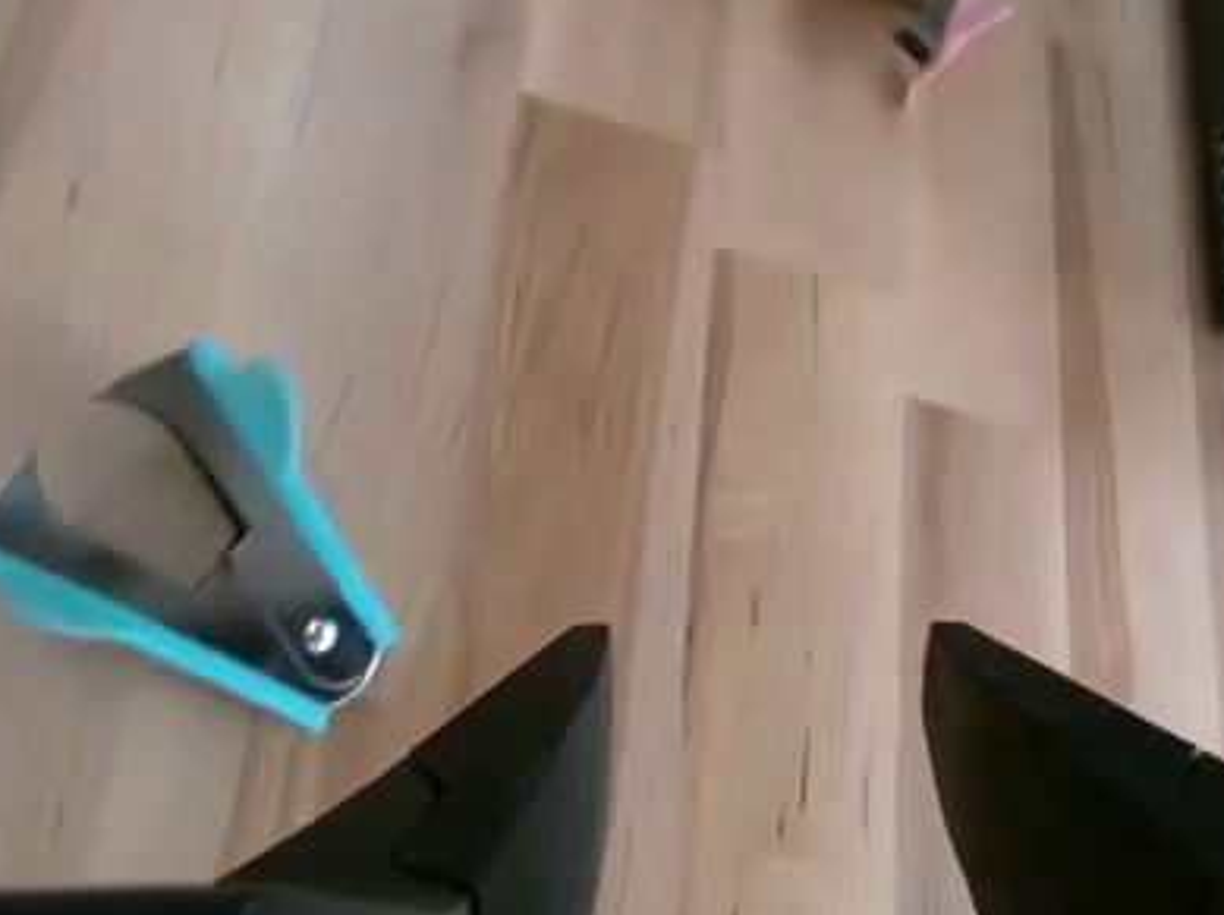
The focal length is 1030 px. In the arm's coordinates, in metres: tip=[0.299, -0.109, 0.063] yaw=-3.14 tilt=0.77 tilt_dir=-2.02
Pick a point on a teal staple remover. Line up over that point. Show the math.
Teal staple remover: at (287, 589)
Where the gripper would land: (571, 722)
Error right in the image ≈ -0.049 m
Error up in the image ≈ 0.017 m
Image right, in the arm's axes = (cos(yaw), sin(yaw)) = (cos(-3.14), sin(-3.14)) = (-1.000, -0.002)
Image up, in the arm's axes = (-sin(yaw), cos(yaw)) = (0.002, -1.000)
Move = error right × image right + error up × image up = -0.049 × (-1.000, -0.002) + 0.017 × (0.002, -1.000) = (0.049, -0.017) m
New position = tip + move = (0.299, -0.109) + (0.049, -0.017) = (0.348, -0.126) m
Distance to move = √(0.049² + (-0.017)²) = 0.052 m
Already lined up (within 0.02 m)? 0.052 ≥ 0.02, so no
